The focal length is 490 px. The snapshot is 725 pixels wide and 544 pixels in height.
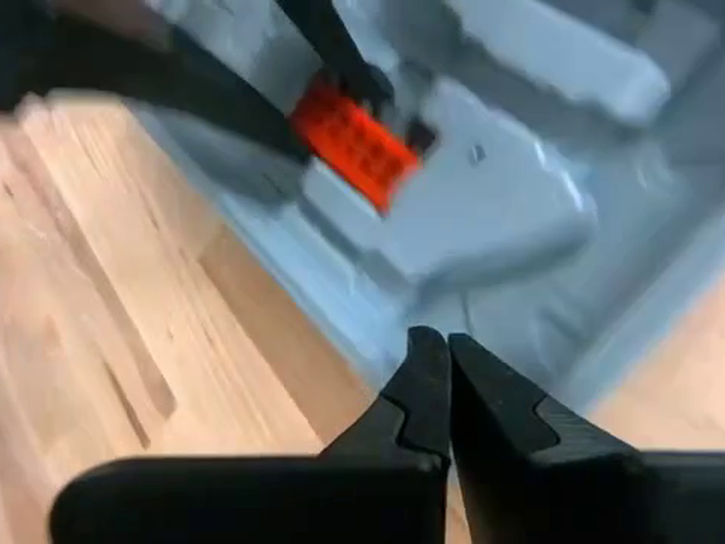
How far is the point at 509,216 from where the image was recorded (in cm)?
12.5

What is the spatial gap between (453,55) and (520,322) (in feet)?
0.261

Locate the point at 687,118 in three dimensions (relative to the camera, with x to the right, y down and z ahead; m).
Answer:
(0.076, -0.036, 0.108)

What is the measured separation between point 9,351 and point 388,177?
0.228 meters

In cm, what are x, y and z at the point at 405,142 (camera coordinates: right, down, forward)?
(1.3, -3.8, 14.7)

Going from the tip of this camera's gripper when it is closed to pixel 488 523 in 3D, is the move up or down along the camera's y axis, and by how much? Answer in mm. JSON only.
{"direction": "down", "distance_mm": 19}

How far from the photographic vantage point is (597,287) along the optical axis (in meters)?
0.115

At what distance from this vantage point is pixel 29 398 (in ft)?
0.813

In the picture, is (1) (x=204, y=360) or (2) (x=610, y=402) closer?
(2) (x=610, y=402)

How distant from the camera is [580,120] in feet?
0.398

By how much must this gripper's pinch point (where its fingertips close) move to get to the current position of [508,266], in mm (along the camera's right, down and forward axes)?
(18, -20, 19)

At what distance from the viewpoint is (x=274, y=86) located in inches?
6.88

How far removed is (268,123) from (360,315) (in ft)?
0.210

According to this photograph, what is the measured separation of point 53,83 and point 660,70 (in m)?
0.141

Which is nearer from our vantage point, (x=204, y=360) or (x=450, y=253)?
(x=450, y=253)

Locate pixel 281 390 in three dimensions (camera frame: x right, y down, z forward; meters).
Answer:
(-0.027, 0.039, 0.166)

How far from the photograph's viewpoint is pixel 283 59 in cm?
17.3

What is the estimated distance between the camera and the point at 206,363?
187 millimetres

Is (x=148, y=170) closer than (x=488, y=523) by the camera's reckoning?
No

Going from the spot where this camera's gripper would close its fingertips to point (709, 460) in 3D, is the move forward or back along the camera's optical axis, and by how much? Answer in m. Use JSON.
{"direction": "back", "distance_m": 0.072}

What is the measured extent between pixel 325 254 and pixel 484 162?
0.059m

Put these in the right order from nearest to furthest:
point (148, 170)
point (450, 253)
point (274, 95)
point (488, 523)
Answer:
point (488, 523) < point (450, 253) < point (274, 95) < point (148, 170)

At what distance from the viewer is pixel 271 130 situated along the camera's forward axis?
15.2 centimetres

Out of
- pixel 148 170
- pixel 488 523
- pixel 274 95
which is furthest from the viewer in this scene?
pixel 148 170

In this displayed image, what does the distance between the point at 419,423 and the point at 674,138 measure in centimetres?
9.4

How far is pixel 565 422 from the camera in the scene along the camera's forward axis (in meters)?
0.065

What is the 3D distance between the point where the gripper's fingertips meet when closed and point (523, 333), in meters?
0.028
